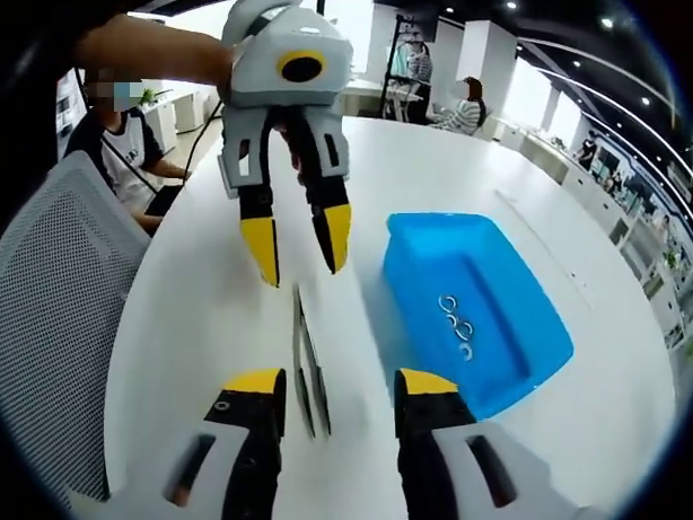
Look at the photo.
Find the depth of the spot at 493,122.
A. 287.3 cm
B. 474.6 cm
A.
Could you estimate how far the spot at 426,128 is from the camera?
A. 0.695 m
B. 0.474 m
A.
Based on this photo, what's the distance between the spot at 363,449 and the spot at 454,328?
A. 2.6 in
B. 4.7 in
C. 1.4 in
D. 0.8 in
B.
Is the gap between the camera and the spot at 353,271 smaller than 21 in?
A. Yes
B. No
A.
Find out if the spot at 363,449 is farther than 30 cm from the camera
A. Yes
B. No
B.
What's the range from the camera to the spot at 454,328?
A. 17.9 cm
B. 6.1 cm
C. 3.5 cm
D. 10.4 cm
A.
